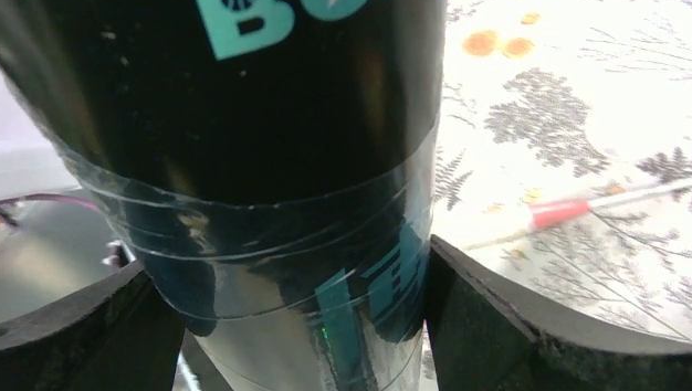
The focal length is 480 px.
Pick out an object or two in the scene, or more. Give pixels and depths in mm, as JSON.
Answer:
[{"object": "single glossy black tube", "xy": [253, 80], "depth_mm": 52}]

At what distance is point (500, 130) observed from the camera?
471 mm

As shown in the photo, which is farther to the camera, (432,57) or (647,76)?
(647,76)

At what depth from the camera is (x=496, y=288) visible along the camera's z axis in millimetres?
99

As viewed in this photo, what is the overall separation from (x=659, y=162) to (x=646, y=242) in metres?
0.069

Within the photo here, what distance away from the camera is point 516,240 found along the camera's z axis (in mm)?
422

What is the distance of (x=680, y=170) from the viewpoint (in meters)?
0.395

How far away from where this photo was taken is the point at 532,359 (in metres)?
0.075

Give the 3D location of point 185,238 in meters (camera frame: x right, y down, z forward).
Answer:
(-0.023, 0.006, 0.068)

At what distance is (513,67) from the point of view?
1.620 feet

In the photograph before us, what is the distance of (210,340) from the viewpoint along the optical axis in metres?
0.099

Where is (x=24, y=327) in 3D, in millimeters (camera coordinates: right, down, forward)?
(-53, 22, 75)

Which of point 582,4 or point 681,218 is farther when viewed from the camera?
point 582,4

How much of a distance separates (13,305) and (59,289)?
0.326 ft

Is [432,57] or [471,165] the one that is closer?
[432,57]

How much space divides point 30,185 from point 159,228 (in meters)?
0.478

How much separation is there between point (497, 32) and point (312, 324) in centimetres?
50.3

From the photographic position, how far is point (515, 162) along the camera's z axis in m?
0.452
